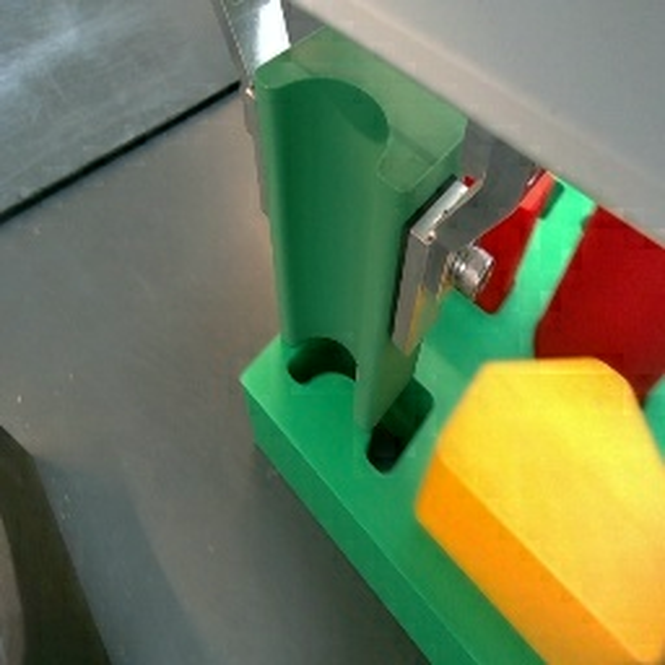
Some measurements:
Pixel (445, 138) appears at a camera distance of 4.6 inches.
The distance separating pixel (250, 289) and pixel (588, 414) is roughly 8.4 inches.
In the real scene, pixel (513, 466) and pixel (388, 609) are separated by 3.9 inches, point to point.
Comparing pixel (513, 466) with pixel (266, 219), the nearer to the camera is pixel (513, 466).
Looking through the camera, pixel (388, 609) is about 7.4 inches away.
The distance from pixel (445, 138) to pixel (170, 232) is 9.8 inches.
